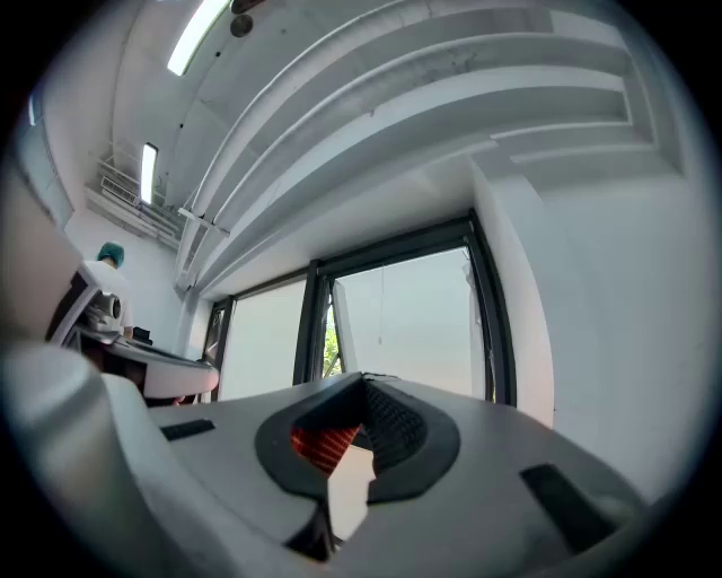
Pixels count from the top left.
> closest to cam between pixel (232, 336) and pixel (241, 216)? Answer in a sentence.
The closer one is pixel (241, 216).
> Depth to pixel (482, 269), please. Answer in a sentence.
It's roughly 56.0 cm from the lens.
> What depth would a depth sensor at the camera report for pixel (258, 292)? Tell me briefly.
About 156.6 cm from the camera.
> Depth check: which is nearer the camera, pixel (465, 186) or pixel (392, 318)? Answer in a sentence.
The closer one is pixel (465, 186).
> Estimate the real-world distance between pixel (482, 269) and pixel (273, 185). Tell me briefly.
105.8 cm
> Can you tell how far pixel (273, 185) is from the camera? Tell me briefly.
Estimated at 77.4 cm.
> how far apart pixel (232, 336) and pixel (241, 216)
Answer in a sentence.
It's about 160.3 cm.
> Checking: how far is pixel (392, 318) from pixel (258, 292)? Tell me briefly.
About 137.8 cm, straight-line.
